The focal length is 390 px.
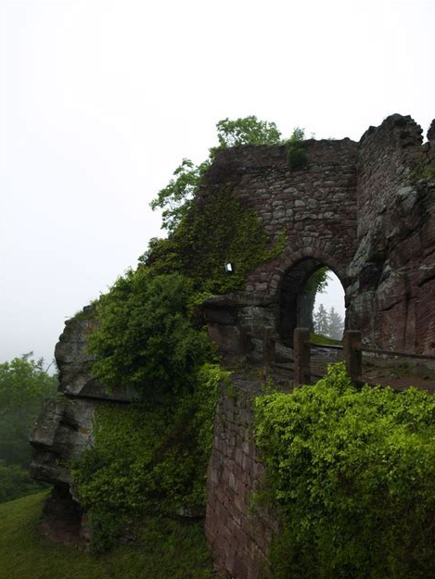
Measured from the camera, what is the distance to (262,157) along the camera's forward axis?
11683mm

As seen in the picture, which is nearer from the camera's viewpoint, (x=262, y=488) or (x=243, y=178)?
(x=262, y=488)

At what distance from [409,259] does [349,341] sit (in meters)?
3.59

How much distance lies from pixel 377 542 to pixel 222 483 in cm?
400

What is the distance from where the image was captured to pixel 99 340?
8.59 m

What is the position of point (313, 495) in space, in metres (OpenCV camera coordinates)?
(0.92, 1.98, 3.72)

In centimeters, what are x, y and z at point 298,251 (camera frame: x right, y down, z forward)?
(225, -106, 1079)

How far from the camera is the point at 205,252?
36.5 feet

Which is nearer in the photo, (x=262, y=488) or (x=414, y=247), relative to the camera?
(x=262, y=488)

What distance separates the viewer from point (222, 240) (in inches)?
443

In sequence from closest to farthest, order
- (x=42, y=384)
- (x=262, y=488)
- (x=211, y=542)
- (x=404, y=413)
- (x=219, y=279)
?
(x=404, y=413), (x=262, y=488), (x=211, y=542), (x=219, y=279), (x=42, y=384)

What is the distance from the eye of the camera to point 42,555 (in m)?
8.15

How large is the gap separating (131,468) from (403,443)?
20.3 ft

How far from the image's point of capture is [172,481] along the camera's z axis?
7.58 meters

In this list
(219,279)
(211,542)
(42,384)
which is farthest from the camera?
(42,384)

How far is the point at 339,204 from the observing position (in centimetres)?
1090

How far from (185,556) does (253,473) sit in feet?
9.27

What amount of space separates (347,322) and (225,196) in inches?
203

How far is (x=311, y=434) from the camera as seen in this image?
4080mm

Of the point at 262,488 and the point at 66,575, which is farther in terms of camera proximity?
the point at 66,575

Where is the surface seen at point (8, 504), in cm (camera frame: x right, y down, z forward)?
(-776, 800, 1436)

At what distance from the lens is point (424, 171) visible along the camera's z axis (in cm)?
767

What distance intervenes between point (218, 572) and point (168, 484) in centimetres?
184
